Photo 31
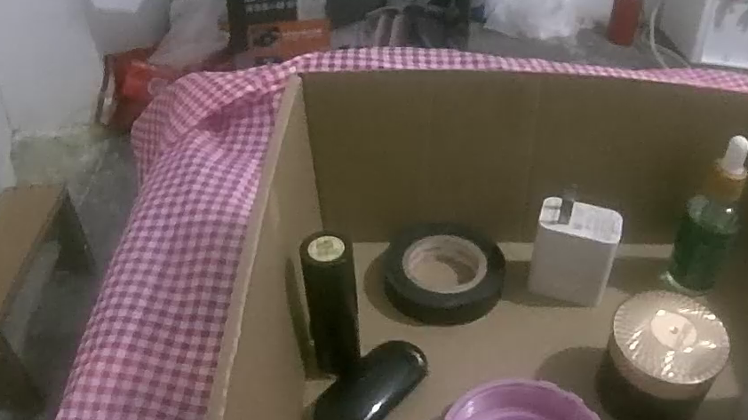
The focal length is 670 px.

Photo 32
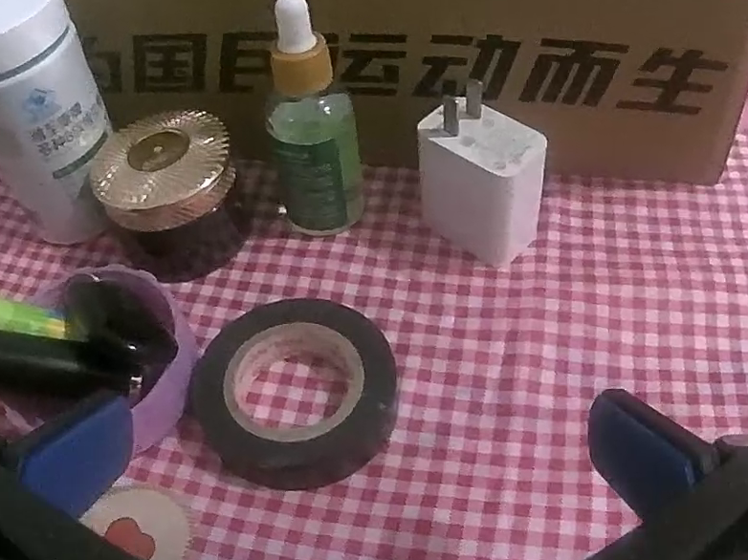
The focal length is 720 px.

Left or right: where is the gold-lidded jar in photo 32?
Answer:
Left
